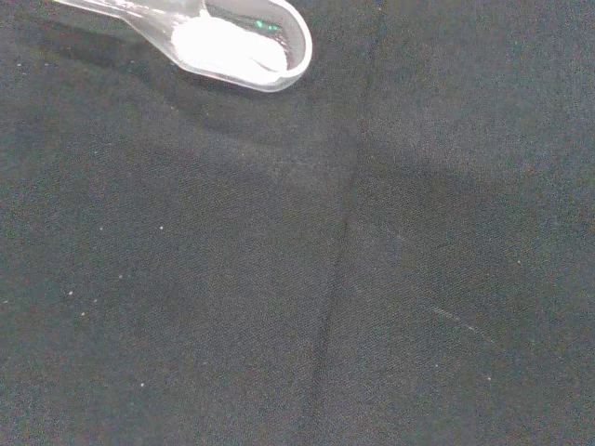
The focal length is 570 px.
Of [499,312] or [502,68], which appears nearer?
[499,312]

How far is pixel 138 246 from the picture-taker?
201mm

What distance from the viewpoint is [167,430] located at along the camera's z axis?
185mm

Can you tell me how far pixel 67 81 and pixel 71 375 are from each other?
0.352 feet

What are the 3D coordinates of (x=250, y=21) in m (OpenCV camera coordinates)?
(-0.020, -0.080, 0.226)

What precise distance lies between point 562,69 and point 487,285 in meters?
0.117

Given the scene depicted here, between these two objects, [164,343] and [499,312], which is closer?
[164,343]

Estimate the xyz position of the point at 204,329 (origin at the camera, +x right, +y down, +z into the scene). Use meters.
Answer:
(-0.033, 0.037, 0.197)

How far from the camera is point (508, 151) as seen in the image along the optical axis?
0.813 feet

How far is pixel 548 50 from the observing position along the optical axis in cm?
27.1

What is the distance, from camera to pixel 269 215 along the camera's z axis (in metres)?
0.215

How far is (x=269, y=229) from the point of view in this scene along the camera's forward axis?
21.3 cm

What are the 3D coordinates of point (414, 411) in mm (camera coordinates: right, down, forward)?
(41, 67, 204)

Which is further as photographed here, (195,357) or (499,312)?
(499,312)

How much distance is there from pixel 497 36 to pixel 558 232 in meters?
0.096

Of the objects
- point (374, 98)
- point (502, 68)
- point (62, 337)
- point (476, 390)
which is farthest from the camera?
point (502, 68)

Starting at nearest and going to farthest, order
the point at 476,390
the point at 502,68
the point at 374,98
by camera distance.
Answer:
the point at 476,390 < the point at 374,98 < the point at 502,68

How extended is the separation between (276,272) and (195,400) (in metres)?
0.052

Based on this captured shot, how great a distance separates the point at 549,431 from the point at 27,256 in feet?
0.645

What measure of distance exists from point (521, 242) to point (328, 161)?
86 millimetres

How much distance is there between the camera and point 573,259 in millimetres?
238

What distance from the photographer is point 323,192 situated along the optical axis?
223mm

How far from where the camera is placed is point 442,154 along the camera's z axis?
0.240 m
